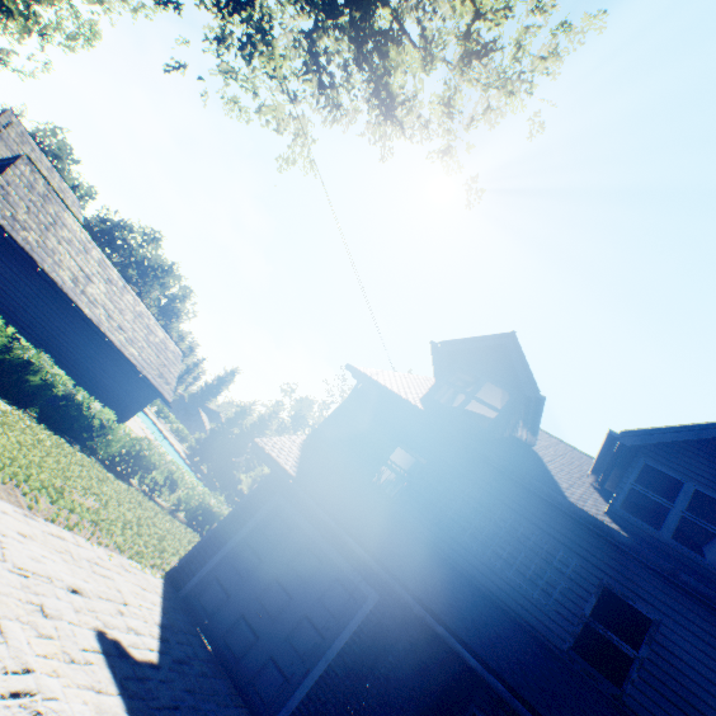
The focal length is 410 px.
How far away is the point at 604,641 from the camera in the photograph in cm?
1178

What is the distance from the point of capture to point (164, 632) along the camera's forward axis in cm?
723

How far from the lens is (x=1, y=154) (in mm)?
22102

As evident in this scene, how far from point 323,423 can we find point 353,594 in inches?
167

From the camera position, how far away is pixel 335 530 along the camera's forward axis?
7954 millimetres

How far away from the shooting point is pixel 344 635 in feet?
26.3

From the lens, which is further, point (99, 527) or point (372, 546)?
point (99, 527)

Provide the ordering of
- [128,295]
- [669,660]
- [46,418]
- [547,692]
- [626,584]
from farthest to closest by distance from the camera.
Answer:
1. [128,295]
2. [46,418]
3. [626,584]
4. [669,660]
5. [547,692]

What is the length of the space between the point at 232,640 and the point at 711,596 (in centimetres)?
889

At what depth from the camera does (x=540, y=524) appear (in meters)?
8.54

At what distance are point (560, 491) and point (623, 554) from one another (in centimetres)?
151

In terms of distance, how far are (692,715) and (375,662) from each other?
16.6 feet

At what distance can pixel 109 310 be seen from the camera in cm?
1815

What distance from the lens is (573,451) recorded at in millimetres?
13930

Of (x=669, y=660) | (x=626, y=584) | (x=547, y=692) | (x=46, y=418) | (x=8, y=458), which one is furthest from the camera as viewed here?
(x=46, y=418)

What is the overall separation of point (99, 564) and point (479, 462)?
7.91 m

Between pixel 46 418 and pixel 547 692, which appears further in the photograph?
pixel 46 418

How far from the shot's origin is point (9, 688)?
152 inches

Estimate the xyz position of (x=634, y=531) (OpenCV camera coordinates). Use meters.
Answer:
(5.66, 3.55, 8.28)

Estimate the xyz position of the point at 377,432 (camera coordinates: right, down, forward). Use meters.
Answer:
(0.53, 1.99, 10.84)

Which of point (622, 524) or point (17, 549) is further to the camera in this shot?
point (622, 524)

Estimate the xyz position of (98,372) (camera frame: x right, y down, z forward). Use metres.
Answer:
(-11.55, 0.66, 18.26)

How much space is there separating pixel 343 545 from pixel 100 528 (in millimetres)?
5084
